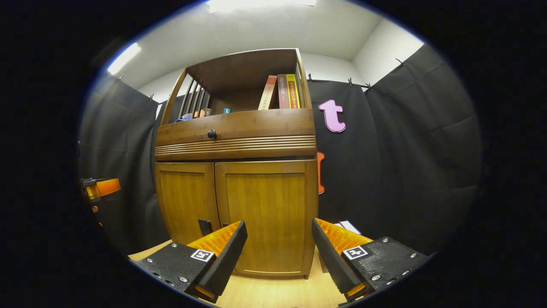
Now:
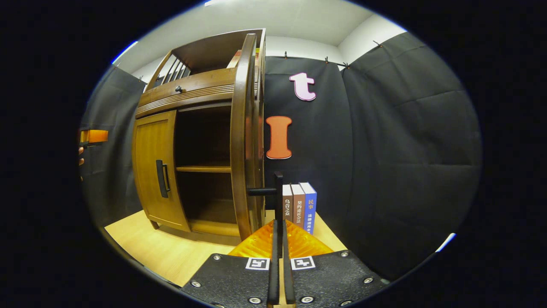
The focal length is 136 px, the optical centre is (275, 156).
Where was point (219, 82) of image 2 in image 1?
[267, 131]
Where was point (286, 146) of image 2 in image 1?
[320, 181]
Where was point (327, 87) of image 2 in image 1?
[355, 114]
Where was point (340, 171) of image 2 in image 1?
[369, 200]
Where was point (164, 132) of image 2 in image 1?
[201, 188]
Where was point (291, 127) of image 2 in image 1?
[323, 162]
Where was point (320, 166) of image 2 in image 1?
[351, 198]
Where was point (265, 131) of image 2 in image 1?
hidden
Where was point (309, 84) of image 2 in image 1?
[338, 113]
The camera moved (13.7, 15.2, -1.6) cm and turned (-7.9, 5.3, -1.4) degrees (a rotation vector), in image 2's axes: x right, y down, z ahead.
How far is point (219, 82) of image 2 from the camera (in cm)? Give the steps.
In image 1: (267, 131)
Lens distortion: too large to triangulate
Estimated depth ~ 36.4 cm
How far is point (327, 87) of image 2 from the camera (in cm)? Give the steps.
In image 1: (355, 114)
Lens distortion: too large to triangulate
Estimated depth ~ 91.6 cm
